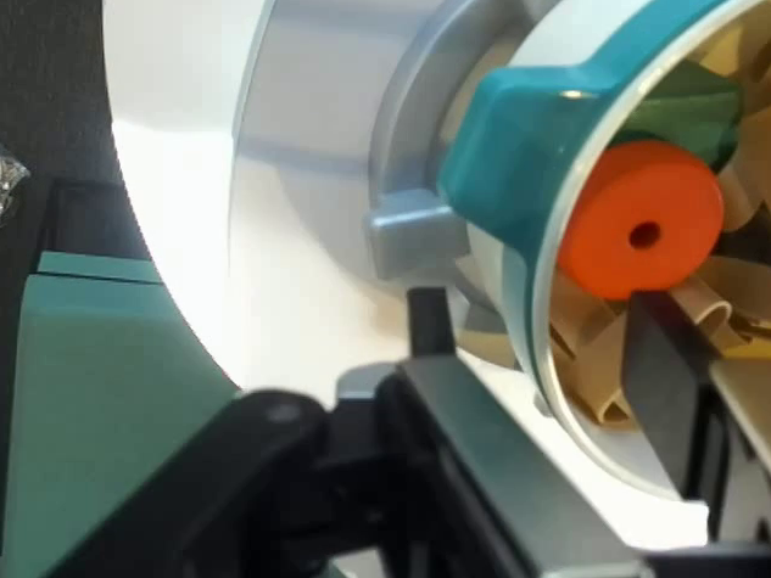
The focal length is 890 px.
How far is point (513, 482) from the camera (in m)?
0.092
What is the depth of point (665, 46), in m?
0.152
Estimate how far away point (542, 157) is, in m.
0.158
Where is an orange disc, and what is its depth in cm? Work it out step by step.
Position in the image: (646, 223)
Endpoints: (607, 299), (681, 150)
Size in pixels = √((681 - 607)² + (299 - 150)²) = 166 px
True size ≈ 3.5 cm
Depth = focal length · true size / size in pixels = 890 · 3.5 / 166 = 18.8 cm
